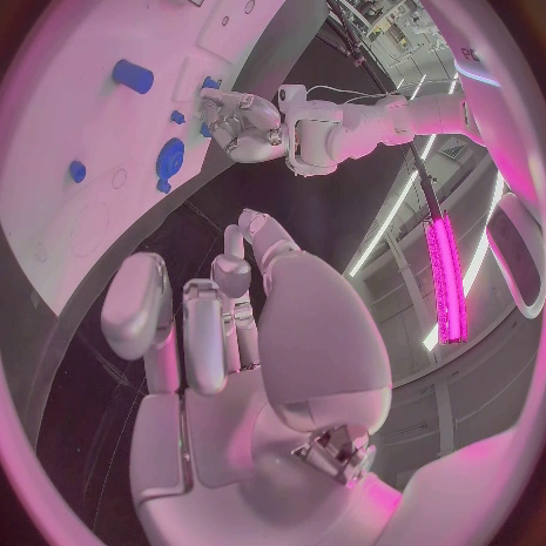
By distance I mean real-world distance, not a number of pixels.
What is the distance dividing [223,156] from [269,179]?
0.528 meters

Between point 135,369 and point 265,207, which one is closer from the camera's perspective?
point 135,369

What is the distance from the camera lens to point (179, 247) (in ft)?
2.734

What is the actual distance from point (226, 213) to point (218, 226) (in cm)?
9.1

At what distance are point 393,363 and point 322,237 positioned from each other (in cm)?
219.6

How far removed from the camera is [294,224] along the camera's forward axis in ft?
3.713

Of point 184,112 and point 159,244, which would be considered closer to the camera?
point 184,112

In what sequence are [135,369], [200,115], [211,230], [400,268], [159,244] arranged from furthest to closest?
[400,268], [211,230], [159,244], [135,369], [200,115]

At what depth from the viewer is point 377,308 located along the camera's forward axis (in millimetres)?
2421

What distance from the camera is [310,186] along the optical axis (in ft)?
3.408

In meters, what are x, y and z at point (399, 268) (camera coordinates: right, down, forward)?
(2.084, -0.064, 2.125)

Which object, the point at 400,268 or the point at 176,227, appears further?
the point at 400,268

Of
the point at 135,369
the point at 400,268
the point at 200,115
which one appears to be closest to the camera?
the point at 200,115

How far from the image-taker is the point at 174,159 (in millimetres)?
201

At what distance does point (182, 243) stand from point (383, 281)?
3093 mm

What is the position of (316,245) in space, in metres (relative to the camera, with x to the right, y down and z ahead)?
(0.343, -0.170, 1.215)

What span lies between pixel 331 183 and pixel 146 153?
45.08 inches

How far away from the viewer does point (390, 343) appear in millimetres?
2090

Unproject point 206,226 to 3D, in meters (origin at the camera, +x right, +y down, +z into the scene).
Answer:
(-0.455, -0.258, 1.003)

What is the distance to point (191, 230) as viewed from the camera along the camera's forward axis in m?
0.926

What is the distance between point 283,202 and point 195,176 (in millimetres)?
766

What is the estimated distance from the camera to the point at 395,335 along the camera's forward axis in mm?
2086

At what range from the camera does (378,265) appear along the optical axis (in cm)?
279.6
